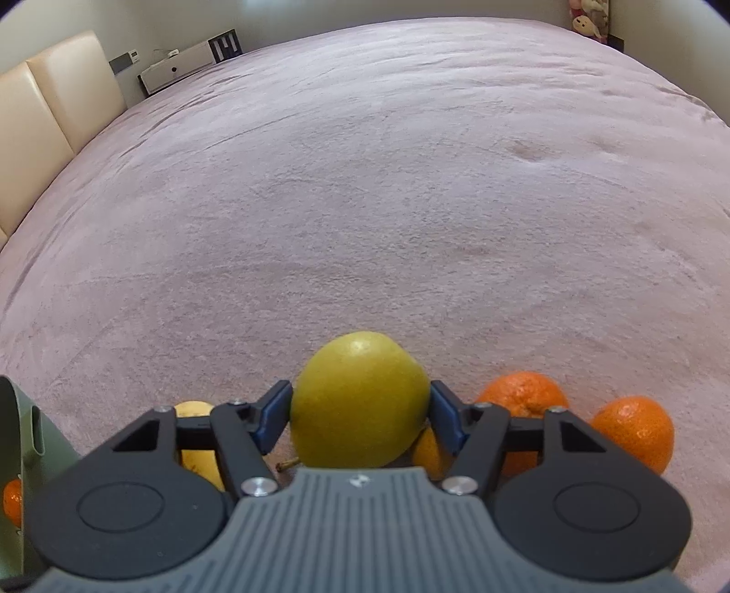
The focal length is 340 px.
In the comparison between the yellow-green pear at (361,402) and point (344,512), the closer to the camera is point (344,512).
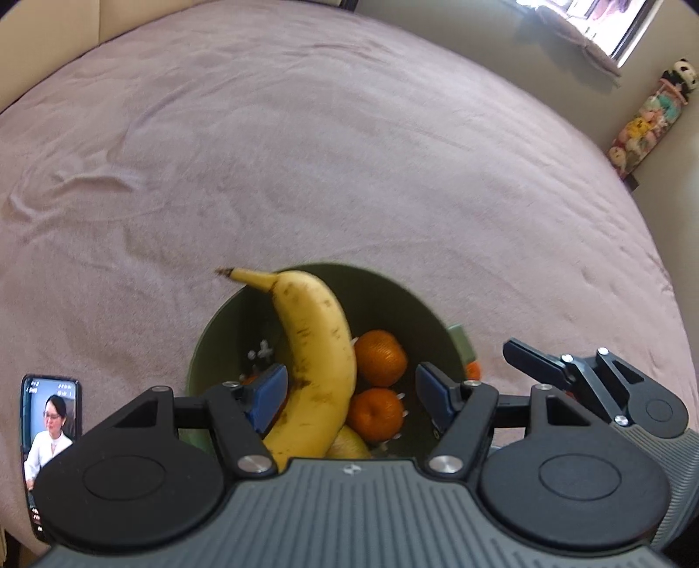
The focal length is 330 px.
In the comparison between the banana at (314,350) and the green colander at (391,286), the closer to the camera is the banana.
